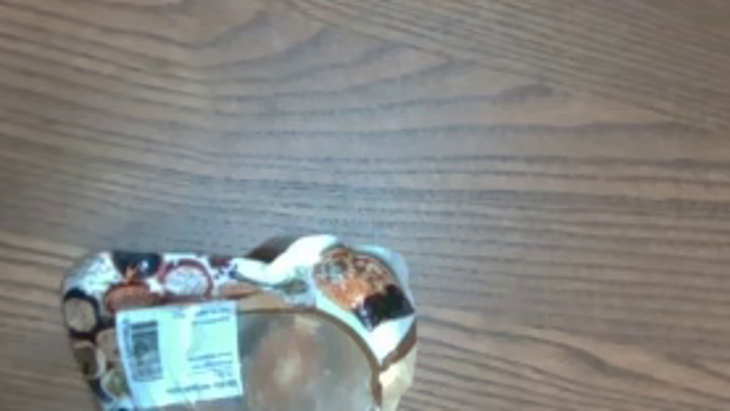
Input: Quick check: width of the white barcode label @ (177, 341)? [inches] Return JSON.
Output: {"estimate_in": 1.8}
